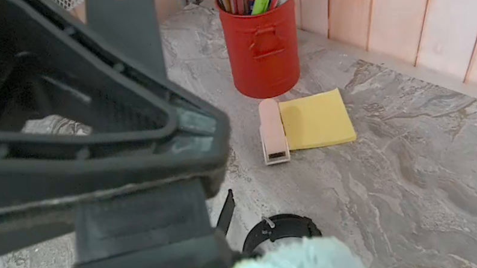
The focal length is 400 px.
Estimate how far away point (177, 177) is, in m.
0.099
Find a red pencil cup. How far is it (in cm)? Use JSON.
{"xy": [258, 35], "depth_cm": 46.8}
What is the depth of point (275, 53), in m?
0.486
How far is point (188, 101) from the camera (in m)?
0.105
